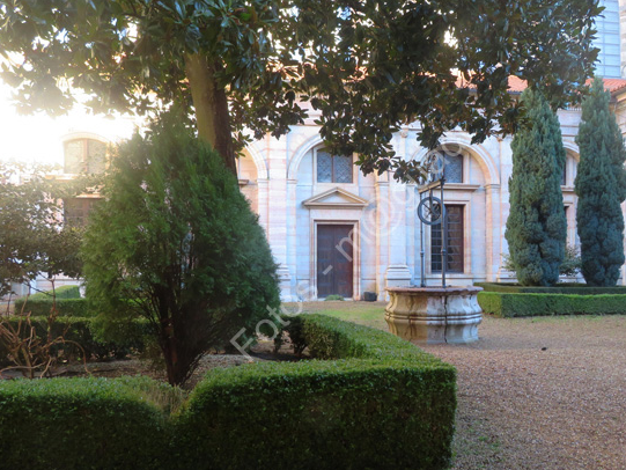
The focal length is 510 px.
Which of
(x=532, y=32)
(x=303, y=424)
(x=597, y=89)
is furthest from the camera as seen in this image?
(x=597, y=89)

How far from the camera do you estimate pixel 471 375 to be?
19.0 ft

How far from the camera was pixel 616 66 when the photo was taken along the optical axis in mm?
21781

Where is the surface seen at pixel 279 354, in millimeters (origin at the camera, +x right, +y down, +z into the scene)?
(-426, 1555, 6537)

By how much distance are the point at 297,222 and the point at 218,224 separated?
14.0m

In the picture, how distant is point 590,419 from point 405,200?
46.0 feet

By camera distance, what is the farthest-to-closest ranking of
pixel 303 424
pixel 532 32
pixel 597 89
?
pixel 597 89 → pixel 532 32 → pixel 303 424

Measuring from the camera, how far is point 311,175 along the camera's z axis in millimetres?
18236

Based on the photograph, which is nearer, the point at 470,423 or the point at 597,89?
the point at 470,423

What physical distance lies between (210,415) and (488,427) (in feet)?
8.04

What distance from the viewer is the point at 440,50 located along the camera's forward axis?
5.87 m

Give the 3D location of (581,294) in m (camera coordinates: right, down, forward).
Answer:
(7.14, 1.59, 12.86)

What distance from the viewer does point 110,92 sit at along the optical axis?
21.4 ft

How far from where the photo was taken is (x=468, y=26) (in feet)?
16.8

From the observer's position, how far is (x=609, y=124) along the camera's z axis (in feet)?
50.1

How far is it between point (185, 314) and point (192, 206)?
3.16 feet

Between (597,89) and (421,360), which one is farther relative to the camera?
(597,89)

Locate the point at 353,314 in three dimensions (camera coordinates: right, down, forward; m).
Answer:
(1.05, 2.05, 12.87)

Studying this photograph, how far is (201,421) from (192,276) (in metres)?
1.46

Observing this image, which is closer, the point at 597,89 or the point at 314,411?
the point at 314,411

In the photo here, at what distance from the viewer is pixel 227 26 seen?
11.9 ft

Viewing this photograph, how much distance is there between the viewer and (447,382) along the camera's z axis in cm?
298

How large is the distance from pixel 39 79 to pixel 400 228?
14.0 meters
